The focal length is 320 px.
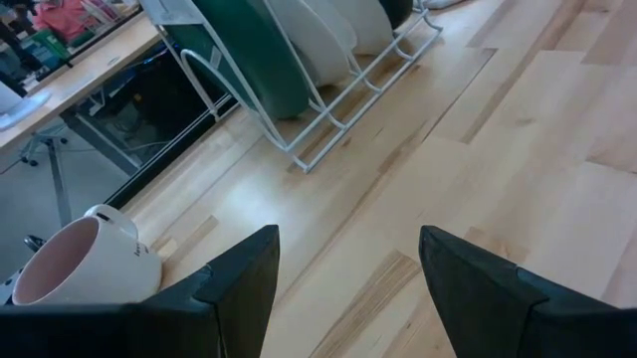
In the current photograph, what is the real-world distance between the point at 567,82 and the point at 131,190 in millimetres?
589

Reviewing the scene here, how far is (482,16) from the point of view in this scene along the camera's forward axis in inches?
17.50

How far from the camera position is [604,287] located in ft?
0.650

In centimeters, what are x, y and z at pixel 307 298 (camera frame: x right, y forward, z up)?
(-1.2, 27.6, -10.0)

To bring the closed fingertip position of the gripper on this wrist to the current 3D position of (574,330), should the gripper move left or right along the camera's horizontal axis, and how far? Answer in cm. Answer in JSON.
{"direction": "right", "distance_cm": 2.9}

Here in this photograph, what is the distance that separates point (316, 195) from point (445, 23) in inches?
13.21

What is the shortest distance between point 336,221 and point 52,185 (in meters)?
3.670

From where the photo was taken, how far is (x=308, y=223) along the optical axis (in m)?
0.330

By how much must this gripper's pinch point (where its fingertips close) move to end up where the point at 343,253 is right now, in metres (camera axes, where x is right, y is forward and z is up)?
(0.010, 0.180, -0.045)

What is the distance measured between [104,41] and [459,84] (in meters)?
2.435

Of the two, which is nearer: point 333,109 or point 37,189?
point 333,109

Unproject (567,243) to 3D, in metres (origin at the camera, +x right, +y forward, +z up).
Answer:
(0.171, 0.222, -0.042)

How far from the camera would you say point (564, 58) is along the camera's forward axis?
33.4 centimetres

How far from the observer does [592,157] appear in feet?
0.833

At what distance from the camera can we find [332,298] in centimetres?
26.6

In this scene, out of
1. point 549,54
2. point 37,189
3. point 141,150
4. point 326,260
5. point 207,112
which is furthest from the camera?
point 37,189

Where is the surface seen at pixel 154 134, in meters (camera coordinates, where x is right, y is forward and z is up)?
(-1.154, 2.222, 0.329)

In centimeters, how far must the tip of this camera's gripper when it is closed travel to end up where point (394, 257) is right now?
17.2

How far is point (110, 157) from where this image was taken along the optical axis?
191.6cm

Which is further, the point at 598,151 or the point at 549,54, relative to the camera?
the point at 549,54

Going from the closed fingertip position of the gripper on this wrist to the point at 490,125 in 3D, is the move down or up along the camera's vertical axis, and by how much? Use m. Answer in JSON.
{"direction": "up", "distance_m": 0.075}

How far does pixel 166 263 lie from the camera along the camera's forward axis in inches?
14.85

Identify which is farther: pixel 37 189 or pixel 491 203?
pixel 37 189

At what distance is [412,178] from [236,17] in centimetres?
22.9

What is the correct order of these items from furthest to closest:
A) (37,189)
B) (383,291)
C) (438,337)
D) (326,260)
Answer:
(37,189) > (326,260) > (383,291) > (438,337)

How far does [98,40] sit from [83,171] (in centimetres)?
134.1

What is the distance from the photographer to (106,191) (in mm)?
2442
